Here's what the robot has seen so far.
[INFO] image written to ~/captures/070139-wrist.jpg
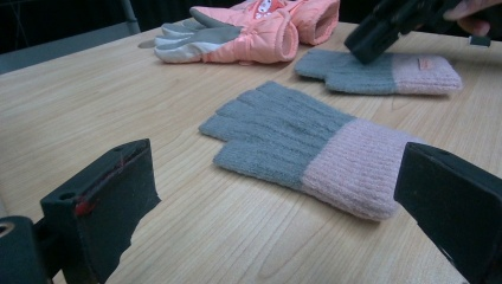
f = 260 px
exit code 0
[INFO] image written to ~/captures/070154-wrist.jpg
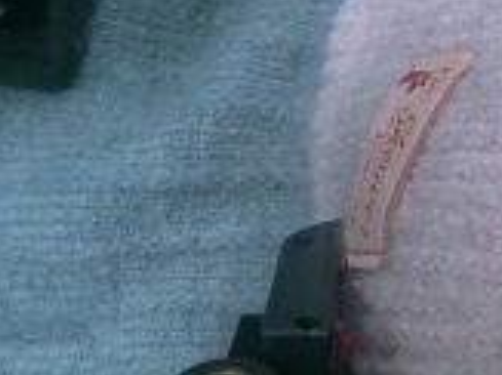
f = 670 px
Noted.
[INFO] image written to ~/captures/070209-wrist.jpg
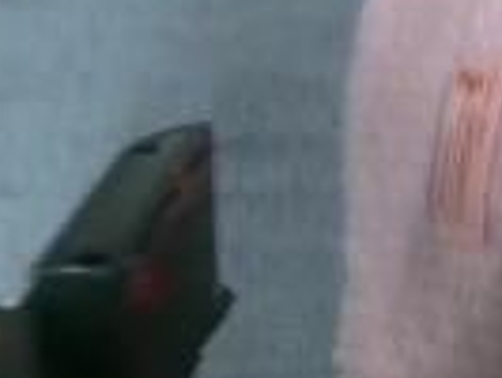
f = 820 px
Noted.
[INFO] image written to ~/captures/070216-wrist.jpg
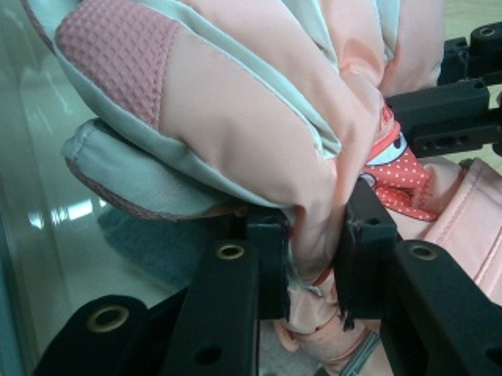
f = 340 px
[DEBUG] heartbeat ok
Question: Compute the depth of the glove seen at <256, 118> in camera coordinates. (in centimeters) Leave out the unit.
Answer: 7.3

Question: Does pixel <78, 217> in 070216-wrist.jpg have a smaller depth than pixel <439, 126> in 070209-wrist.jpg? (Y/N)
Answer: N

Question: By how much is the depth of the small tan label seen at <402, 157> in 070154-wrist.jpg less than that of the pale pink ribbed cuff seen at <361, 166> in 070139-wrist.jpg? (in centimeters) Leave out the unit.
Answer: 5.7

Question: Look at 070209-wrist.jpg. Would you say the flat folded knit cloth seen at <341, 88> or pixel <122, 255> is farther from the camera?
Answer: flat folded knit cloth seen at <341, 88>

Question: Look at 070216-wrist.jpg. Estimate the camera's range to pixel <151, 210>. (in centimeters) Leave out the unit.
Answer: 8.2

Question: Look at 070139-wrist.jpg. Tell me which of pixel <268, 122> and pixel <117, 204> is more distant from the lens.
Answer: pixel <268, 122>

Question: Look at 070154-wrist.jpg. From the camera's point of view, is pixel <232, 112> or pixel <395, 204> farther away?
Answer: pixel <232, 112>

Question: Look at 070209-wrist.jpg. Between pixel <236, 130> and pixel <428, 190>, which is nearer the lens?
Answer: pixel <428, 190>

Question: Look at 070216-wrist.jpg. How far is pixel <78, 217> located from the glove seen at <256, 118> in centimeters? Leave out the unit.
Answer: 14.9

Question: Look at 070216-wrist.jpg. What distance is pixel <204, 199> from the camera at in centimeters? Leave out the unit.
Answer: 8.5

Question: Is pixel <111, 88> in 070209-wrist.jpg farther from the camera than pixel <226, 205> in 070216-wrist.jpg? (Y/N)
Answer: Y

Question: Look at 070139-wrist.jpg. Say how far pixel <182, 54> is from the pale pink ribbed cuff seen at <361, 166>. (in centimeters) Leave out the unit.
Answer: 27.7

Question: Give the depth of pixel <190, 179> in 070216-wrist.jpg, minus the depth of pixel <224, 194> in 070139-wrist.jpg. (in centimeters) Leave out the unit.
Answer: -8.4

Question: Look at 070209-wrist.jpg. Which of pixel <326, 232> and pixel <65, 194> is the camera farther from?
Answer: pixel <65, 194>

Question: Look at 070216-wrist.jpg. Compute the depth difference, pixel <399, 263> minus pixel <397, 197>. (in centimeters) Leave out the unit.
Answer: -3.1

